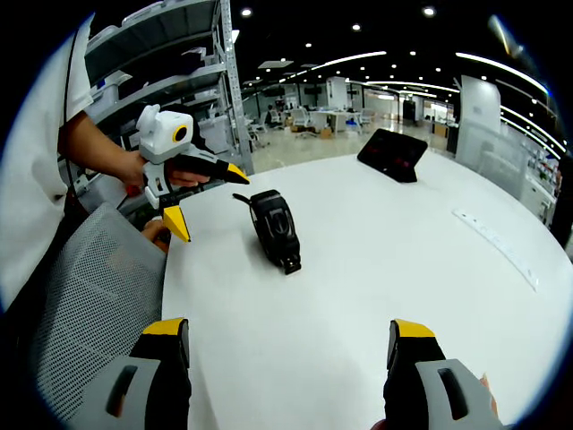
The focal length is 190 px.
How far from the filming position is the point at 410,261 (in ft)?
0.739

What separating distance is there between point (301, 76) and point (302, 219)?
6490mm

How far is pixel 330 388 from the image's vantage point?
4.84 inches

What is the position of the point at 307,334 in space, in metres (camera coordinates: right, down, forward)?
(0.019, 0.110, 0.172)

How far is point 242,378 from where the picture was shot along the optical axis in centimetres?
13.6

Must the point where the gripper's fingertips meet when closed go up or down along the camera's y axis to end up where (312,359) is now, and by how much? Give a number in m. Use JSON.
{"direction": "down", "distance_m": 0.065}

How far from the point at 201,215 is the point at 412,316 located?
1.395ft

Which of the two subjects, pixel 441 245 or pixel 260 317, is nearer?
pixel 260 317

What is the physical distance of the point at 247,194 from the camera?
449 mm

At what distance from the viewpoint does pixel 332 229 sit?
0.299 m

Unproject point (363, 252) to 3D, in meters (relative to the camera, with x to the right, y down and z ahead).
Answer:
(0.106, 0.035, 0.252)

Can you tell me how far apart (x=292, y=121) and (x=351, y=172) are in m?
5.009

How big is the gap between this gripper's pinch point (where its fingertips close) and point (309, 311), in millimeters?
77

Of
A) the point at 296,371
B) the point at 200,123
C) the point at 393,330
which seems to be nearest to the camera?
the point at 393,330

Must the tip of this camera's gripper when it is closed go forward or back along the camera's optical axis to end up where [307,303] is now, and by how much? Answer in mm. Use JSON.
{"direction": "forward", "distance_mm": 77}

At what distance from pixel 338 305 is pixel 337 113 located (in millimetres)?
4524

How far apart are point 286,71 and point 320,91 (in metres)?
1.337

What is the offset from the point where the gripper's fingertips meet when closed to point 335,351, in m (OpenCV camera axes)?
(0.041, 0.059, 0.027)

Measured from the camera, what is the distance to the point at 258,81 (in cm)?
464.6

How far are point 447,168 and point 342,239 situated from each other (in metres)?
0.581

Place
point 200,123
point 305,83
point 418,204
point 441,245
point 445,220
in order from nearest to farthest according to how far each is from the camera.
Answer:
point 441,245
point 445,220
point 418,204
point 200,123
point 305,83

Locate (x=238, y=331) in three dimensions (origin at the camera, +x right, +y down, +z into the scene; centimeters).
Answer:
(-5.5, 11.3, 18.0)

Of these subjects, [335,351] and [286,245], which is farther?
[286,245]

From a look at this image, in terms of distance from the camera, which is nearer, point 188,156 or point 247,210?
point 188,156

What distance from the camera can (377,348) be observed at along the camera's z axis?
146 millimetres

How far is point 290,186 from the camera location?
0.440 meters

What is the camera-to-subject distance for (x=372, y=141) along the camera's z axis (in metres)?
0.555
